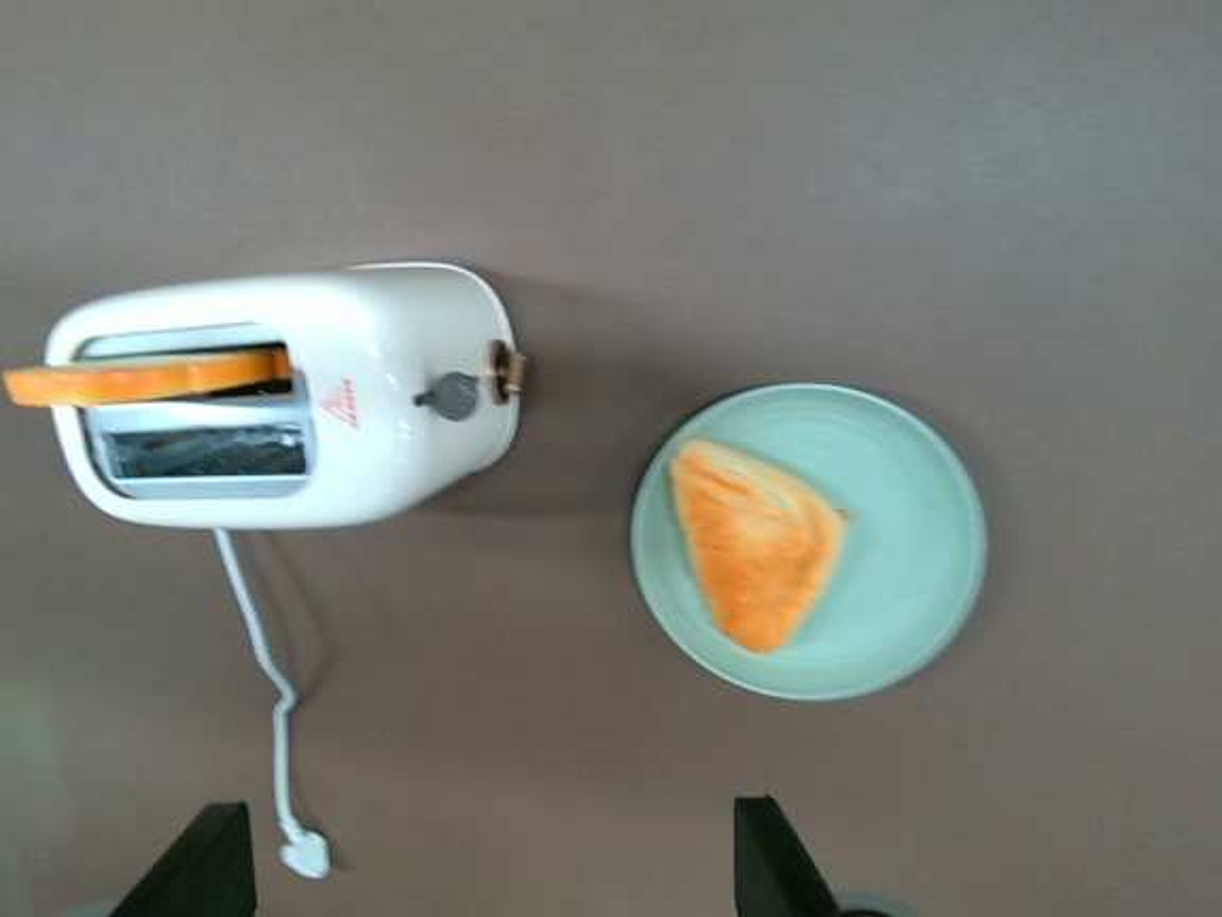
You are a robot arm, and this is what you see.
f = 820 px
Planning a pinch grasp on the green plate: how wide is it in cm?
20.6
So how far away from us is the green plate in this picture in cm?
48.0
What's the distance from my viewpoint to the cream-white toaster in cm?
41.8
